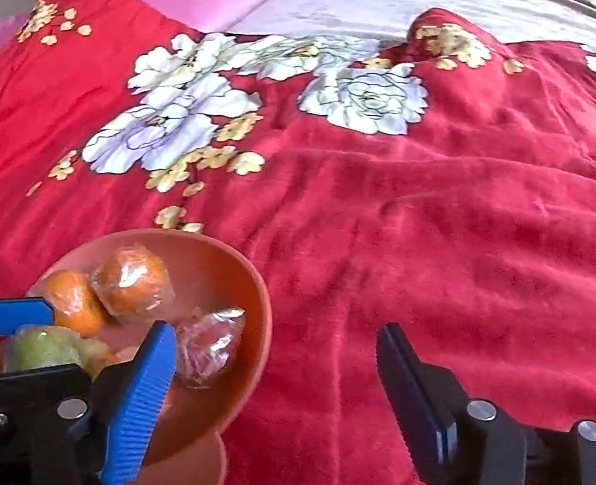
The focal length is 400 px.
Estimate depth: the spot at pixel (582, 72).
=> approx. 31.0 cm
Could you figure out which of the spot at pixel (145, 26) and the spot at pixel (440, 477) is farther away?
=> the spot at pixel (145, 26)
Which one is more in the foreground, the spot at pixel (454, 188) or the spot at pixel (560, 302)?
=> the spot at pixel (560, 302)
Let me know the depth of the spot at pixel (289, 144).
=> approx. 27.1 cm
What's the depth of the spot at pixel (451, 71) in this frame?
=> approx. 29.5 cm
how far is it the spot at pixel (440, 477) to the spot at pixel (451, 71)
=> approx. 31.3 cm
